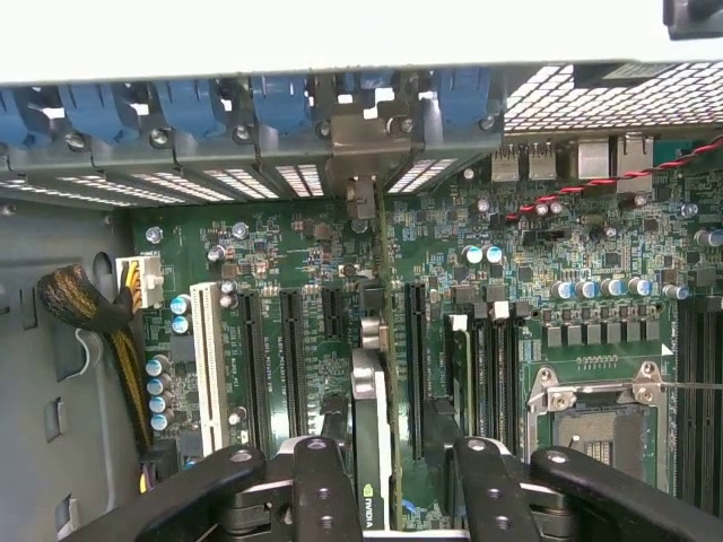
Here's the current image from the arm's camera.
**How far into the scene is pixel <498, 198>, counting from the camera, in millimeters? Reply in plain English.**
From where the picture was taken, pixel <498, 198> is about 222 mm away.

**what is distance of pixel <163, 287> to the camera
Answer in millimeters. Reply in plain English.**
From the viewpoint of this photo, pixel <163, 287> is 218 mm away.

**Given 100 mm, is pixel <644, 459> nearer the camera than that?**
No.

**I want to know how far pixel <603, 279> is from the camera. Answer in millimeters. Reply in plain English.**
The distance from the camera to pixel <603, 279> comes out to 228 mm.

